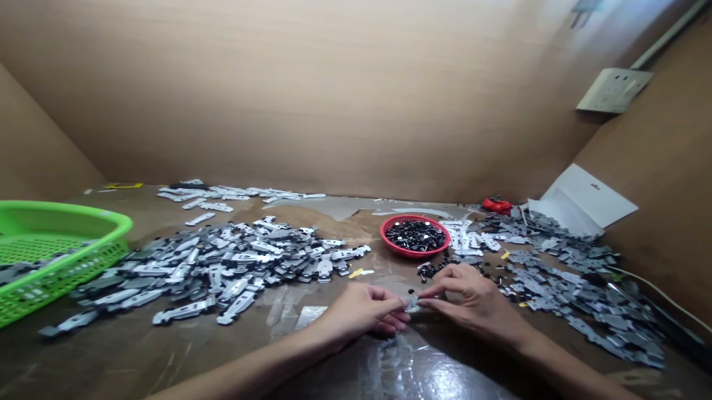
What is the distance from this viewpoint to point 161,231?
1.628ft

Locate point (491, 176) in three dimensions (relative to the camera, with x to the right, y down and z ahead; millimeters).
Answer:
(372, -85, 595)

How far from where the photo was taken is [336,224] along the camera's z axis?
0.533 metres

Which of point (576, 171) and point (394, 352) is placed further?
point (576, 171)

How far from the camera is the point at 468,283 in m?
0.244

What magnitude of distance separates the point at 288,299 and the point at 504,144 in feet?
2.062

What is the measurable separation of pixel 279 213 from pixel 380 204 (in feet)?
0.855

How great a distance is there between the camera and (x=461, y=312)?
233 mm

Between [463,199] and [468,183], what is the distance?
73 millimetres

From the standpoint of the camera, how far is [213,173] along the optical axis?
0.666m

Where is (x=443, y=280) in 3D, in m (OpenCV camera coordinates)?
(0.112, 0.137, 0.266)

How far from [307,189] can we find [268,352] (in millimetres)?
518

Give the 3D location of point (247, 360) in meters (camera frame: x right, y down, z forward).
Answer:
(-0.098, 0.193, 0.199)

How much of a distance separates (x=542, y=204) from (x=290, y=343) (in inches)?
28.77

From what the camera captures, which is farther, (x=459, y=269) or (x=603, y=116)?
(x=603, y=116)

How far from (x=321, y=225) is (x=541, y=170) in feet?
1.998

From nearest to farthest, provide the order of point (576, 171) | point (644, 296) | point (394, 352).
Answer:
1. point (394, 352)
2. point (644, 296)
3. point (576, 171)

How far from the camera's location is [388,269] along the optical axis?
0.398m

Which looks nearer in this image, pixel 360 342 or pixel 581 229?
pixel 360 342

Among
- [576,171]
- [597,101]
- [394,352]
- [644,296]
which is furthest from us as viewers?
[576,171]

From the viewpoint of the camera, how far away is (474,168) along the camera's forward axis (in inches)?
22.86

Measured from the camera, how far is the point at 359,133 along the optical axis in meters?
0.531

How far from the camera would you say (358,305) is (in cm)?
24.9
